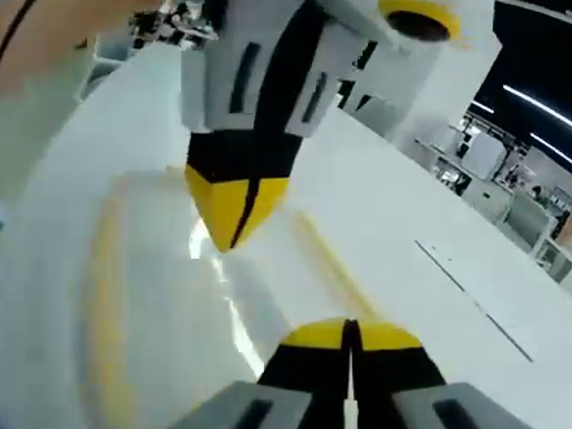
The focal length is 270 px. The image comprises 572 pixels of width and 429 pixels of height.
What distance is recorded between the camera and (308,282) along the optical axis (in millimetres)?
265

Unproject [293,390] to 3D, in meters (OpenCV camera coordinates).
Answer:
(-0.001, 0.047, 0.063)

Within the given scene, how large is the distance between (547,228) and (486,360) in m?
1.827

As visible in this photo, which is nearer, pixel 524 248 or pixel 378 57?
pixel 524 248

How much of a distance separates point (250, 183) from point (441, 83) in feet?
10.670

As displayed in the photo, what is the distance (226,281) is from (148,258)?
2.86 inches

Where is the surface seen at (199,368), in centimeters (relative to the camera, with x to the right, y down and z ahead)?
(-6.3, 10.1, 15.6)

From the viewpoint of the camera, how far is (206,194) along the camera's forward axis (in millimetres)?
112

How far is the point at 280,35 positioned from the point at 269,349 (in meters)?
0.195

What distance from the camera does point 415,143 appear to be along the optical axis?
2.868 metres

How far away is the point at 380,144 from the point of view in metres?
1.110

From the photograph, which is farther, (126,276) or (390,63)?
(390,63)

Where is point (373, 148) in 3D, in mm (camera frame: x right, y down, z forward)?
(321, -245, 958)

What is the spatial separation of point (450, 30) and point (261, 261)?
0.244 metres

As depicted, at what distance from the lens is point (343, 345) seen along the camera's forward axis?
0.291ft

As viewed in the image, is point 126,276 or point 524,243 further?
point 524,243

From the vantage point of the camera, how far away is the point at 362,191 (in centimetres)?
53.5

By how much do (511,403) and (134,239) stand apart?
1.371ft

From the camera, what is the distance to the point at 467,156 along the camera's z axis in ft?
6.835

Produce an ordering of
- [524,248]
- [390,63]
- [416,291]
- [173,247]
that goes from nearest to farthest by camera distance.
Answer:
[173,247]
[416,291]
[524,248]
[390,63]

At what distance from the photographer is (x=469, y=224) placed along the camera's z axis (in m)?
0.658

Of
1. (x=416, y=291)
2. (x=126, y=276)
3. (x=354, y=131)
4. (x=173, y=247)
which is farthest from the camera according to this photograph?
(x=354, y=131)

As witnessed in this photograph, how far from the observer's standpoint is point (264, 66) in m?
0.089
